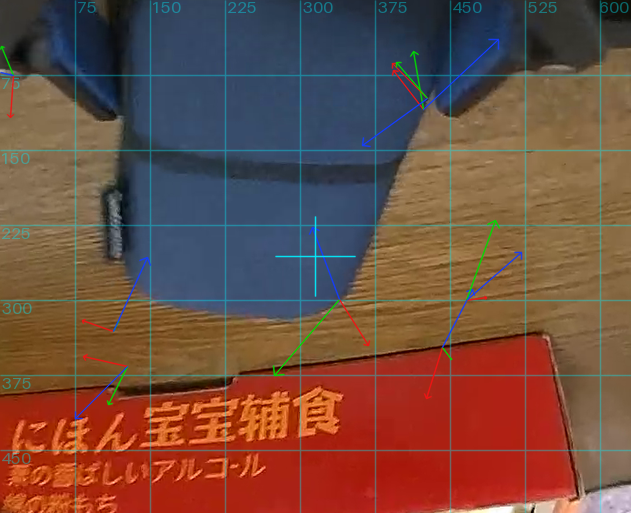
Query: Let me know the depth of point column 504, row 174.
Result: 0.197 metres
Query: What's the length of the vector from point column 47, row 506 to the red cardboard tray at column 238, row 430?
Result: 0.090 metres
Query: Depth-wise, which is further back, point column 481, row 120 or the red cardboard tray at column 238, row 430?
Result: the red cardboard tray at column 238, row 430
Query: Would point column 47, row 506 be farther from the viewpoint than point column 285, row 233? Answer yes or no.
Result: yes
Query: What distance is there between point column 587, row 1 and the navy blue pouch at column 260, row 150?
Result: 0.080 metres
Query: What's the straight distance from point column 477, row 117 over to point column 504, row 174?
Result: 0.025 metres
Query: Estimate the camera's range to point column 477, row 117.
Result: 0.180 metres
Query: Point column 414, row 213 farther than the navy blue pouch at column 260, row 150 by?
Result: 0.067 metres
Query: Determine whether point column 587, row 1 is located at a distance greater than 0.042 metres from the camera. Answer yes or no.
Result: yes
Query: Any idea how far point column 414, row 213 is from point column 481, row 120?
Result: 0.041 metres
